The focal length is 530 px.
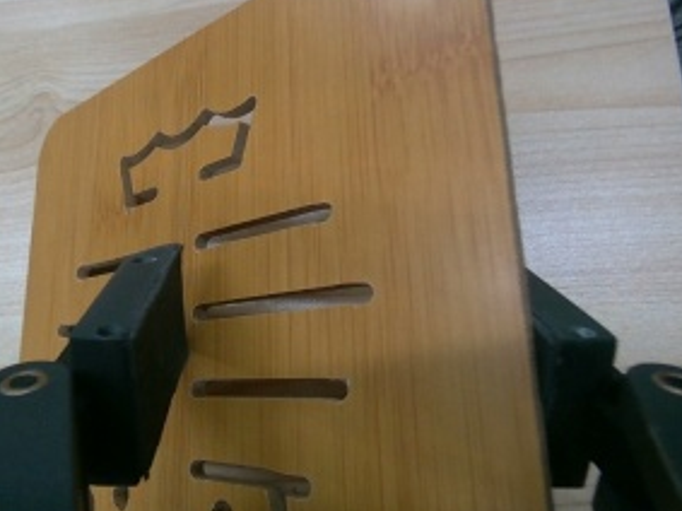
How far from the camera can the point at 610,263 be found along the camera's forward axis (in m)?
0.138

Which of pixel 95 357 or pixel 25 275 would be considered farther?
pixel 25 275

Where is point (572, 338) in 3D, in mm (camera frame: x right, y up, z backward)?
(29, -11, -71)

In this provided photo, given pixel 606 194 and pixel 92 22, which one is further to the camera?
pixel 92 22

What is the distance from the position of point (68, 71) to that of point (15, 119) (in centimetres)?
2.5

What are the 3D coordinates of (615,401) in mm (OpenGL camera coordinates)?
(34, -18, -71)

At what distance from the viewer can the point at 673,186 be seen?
14.1 centimetres

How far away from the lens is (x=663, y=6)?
5.94 inches

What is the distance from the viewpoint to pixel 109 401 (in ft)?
0.222

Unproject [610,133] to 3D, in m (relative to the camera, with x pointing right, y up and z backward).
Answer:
(0.069, 0.032, -0.145)

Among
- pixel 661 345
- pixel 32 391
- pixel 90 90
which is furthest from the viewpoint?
pixel 90 90

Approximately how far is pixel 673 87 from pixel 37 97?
189 millimetres

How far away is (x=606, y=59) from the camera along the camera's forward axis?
0.149 m

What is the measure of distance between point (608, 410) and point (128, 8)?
0.178 metres

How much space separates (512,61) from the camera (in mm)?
152

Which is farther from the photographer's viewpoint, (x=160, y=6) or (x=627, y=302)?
(x=160, y=6)

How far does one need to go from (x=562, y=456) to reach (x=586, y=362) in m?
0.014

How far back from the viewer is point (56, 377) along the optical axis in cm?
6.3

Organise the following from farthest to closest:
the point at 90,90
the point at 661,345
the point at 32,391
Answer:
1. the point at 90,90
2. the point at 661,345
3. the point at 32,391

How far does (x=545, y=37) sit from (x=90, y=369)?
14.5cm

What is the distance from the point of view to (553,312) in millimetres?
78

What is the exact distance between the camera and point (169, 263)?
8.7cm

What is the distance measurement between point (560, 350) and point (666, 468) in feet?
0.055
